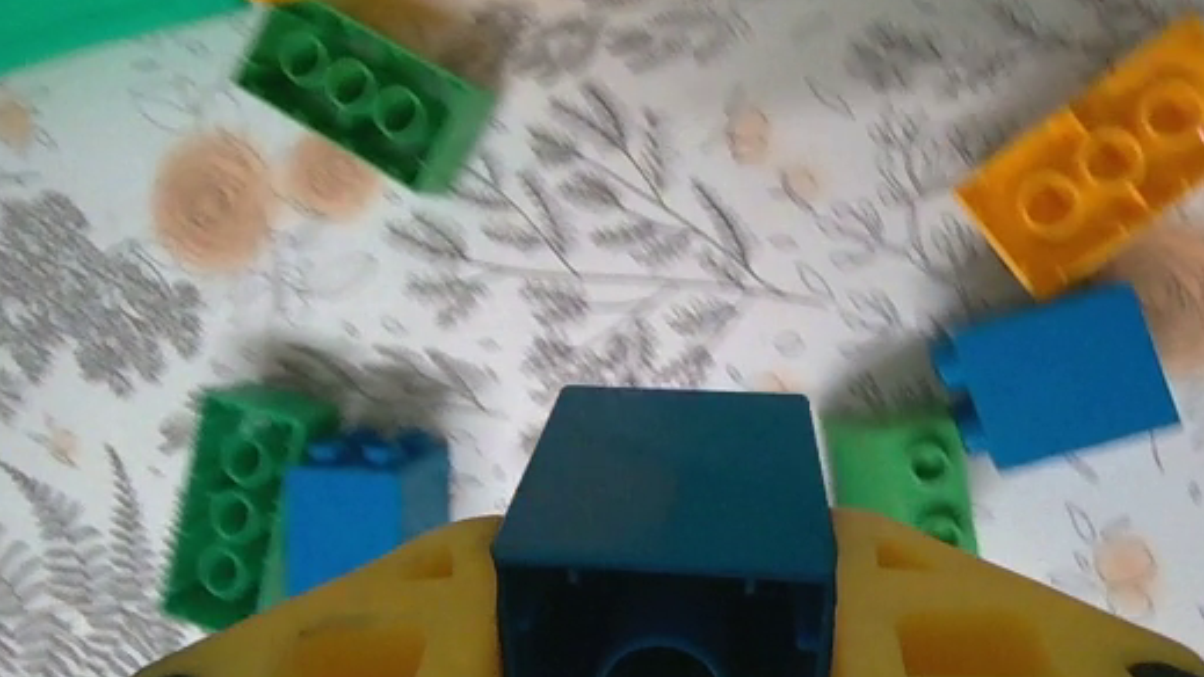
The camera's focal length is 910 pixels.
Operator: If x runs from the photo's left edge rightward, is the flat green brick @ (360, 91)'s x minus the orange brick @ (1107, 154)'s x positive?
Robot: No
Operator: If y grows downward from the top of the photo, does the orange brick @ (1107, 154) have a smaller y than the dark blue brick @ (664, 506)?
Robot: Yes
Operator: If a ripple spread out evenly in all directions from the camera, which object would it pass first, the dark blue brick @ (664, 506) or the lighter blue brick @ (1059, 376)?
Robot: The dark blue brick
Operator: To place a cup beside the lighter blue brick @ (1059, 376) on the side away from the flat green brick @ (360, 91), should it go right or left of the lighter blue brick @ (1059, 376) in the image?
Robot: Right
